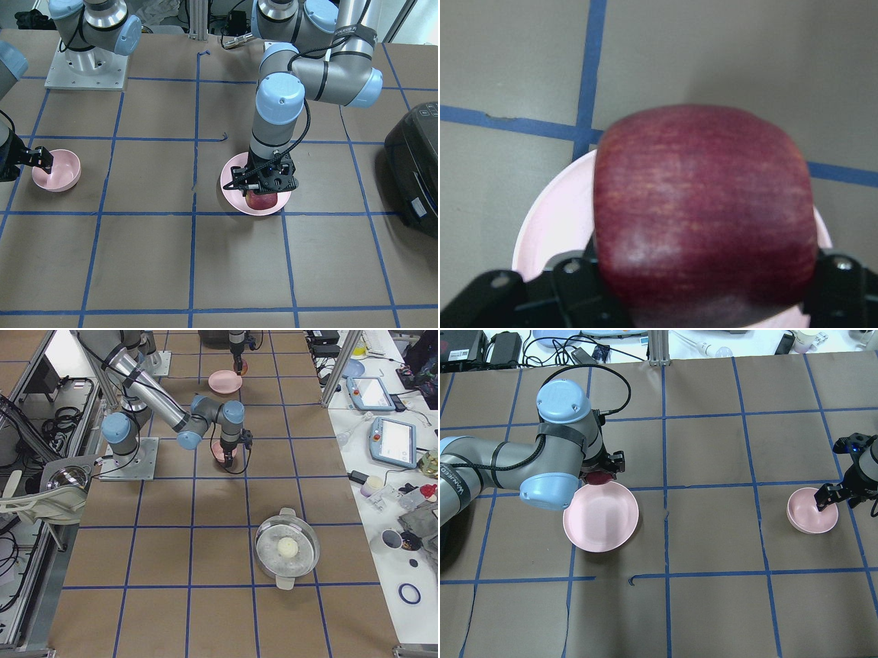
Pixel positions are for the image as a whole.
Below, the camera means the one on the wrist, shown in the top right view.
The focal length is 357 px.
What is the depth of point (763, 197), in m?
0.100
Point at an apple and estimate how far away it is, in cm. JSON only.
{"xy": [702, 214], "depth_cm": 9.6}
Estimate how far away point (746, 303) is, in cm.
10.1
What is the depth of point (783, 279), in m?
0.103
